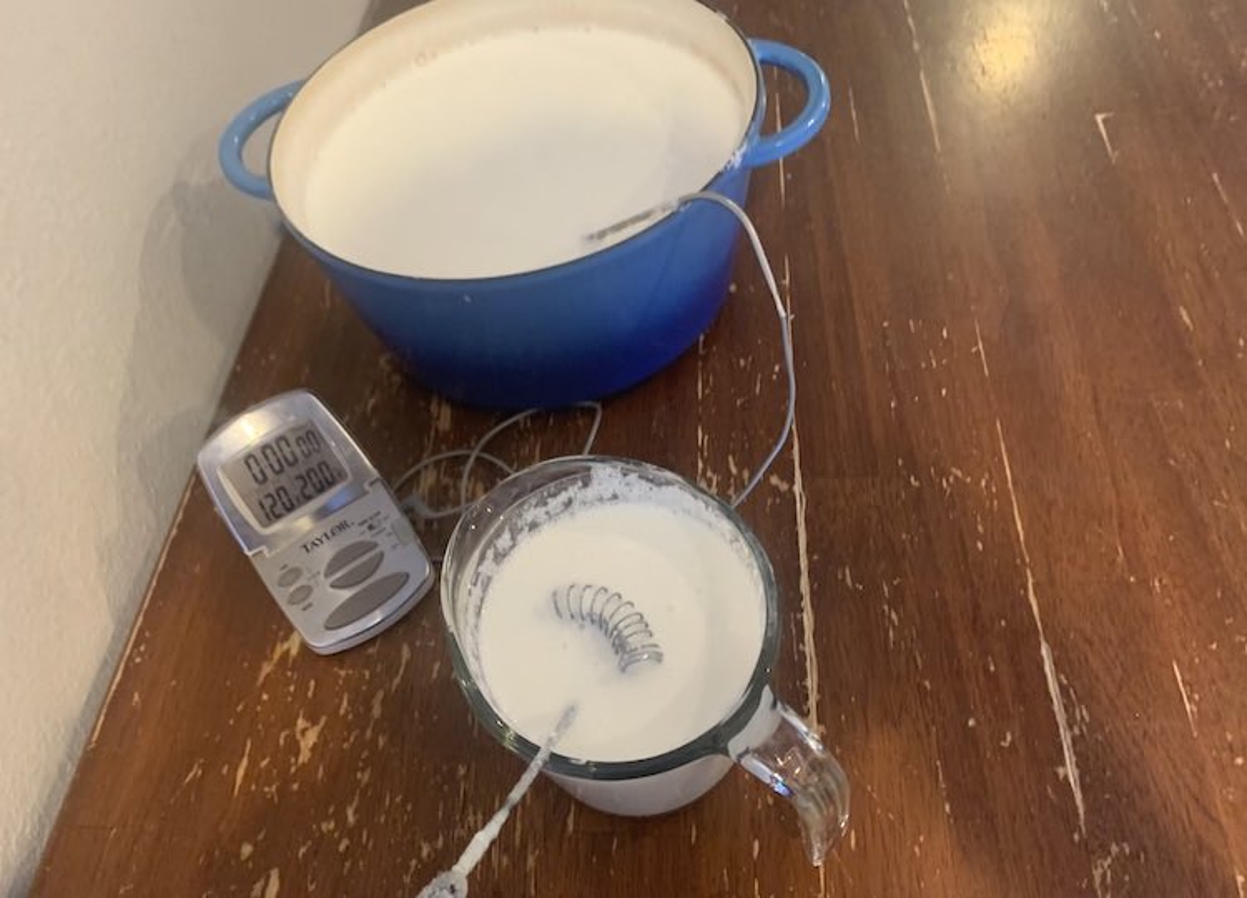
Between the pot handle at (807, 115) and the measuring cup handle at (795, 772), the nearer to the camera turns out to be the measuring cup handle.
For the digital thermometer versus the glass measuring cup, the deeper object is the digital thermometer.
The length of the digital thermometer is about 0.11 m.
